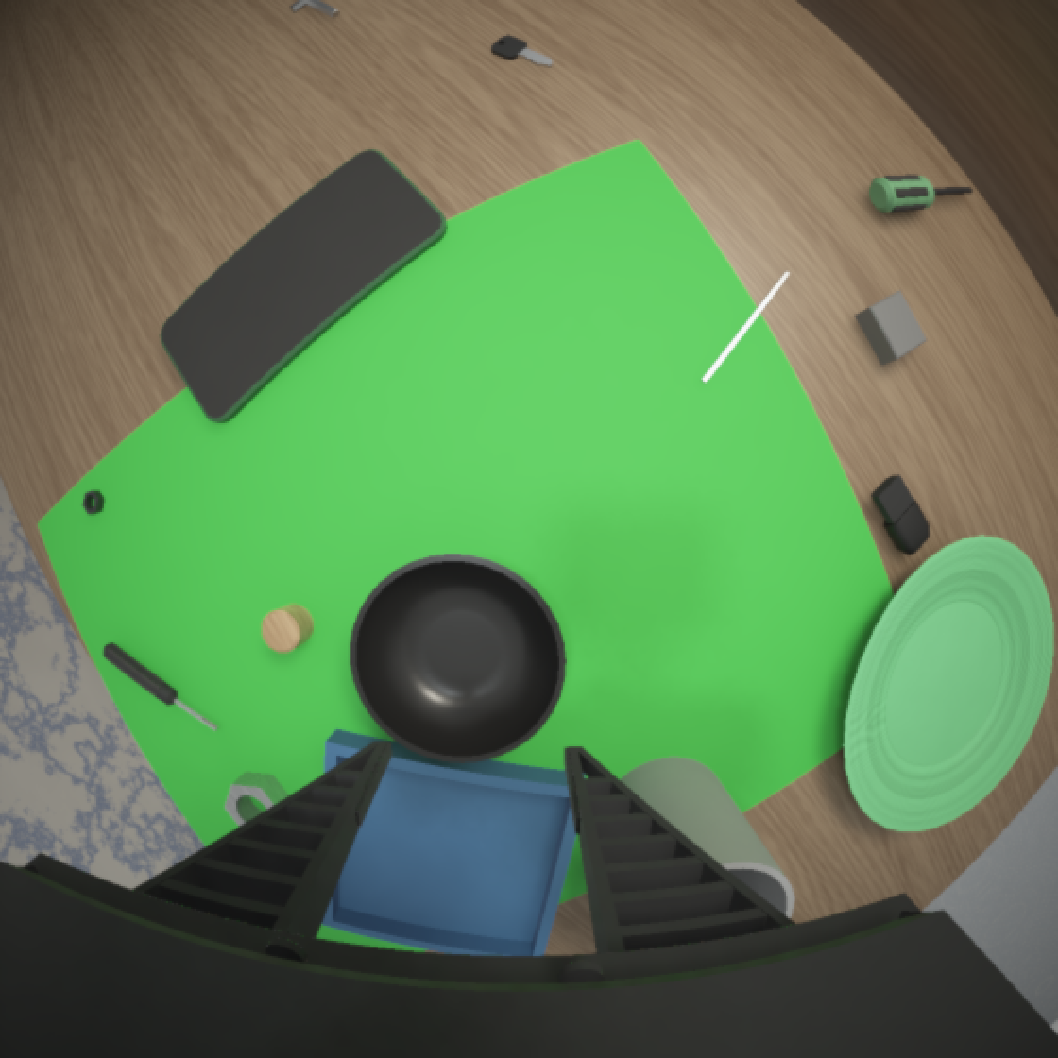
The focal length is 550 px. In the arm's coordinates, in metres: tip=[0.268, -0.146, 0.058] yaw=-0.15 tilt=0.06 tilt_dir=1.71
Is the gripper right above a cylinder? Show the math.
Cylinder: at (288, 628)
Spot straight below the gripper: (501, 635)
Offset right in the picture ~ -0.100 m
Offset up in the picture ~ 0.003 m
Picture right, in the arm's axes = (cos(yaw), sin(yaw)) = (cos(-0.15), sin(-0.15)) = (0.989, -0.149)
Picture up, in the arm's axes = (-sin(yaw), cos(yaw)) = (0.149, 0.989)
Move = offset right * picture right + offset up * picture up = -0.100 * (0.989, -0.149) + 0.003 * (0.149, 0.989) = (-0.098, 0.018) m
Target = tip + move = (0.268, -0.146) + (-0.098, 0.018) = (0.170, -0.128) m
Distance to move = sqrt((-0.098)**2 + 0.018**2) = 0.100 m
Lined up (within 0.02 m)? 0.100 >= 0.02, so no
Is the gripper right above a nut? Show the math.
Nut: at (254, 786)
Spot straight below the gripper: (501, 635)
Offset right in the picture ~ -0.131 m
Offset up in the picture ~ -0.088 m
Picture right, in the arm's axes = (cos(yaw), sin(yaw)) = (cos(-0.15), sin(-0.15)) = (0.989, -0.149)
Picture up, in the arm's axes = (-sin(yaw), cos(yaw)) = (0.149, 0.989)
Move = offset right * picture right + offset up * picture up = -0.131 * (0.989, -0.149) + (-0.088) * (0.149, 0.989) = (-0.143, -0.068) m
Target = tip + move = (0.268, -0.146) + (-0.143, -0.068) = (0.125, -0.214) m
Distance to move = sqrt((-0.143)**2 + (-0.068)**2) = 0.158 m
Lined up (within 0.02 m)? 0.158 >= 0.02, so no
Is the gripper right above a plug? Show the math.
Plug: at (902, 514)
Spot straight below the gripper: (501, 635)
Offset right in the picture ~ 0.207 m
Offset up in the picture ~ 0.060 m
Picture right, in the arm's axes = (cos(yaw), sin(yaw)) = (cos(-0.15), sin(-0.15)) = (0.989, -0.149)
Picture up, in the arm's axes = (-sin(yaw), cos(yaw)) = (0.149, 0.989)
Move = offset right * picture right + offset up * picture up = 0.207 * (0.989, -0.149) + 0.060 * (0.149, 0.989) = (0.214, 0.028) m
Target = tip + move = (0.268, -0.146) + (0.214, 0.028) = (0.482, -0.118) m
Distance to move = sqrt(0.214**2 + 0.028**2) = 0.216 m
Lined up (within 0.02 m)? 0.216 >= 0.02, so no
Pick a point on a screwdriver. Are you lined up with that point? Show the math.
Screwdriver: at (148, 679)
Spot straight below the gripper: (501, 635)
Offset right in the picture ~ -0.199 m
Offset up in the picture ~ -0.036 m
Picture right, in the arm's axes = (cos(yaw), sin(yaw)) = (cos(-0.15), sin(-0.15)) = (0.989, -0.149)
Picture up, in the arm's axes = (-sin(yaw), cos(yaw)) = (0.149, 0.989)
Move = offset right * picture right + offset up * picture up = -0.199 * (0.989, -0.149) + (-0.036) * (0.149, 0.989) = (-0.202, -0.006) m
Target = tip + move = (0.268, -0.146) + (-0.202, -0.006) = (0.066, -0.152) m
Distance to move = sqrt((-0.202)**2 + (-0.006)**2) = 0.202 m
Lined up (within 0.02 m)? 0.202 >= 0.02, so no
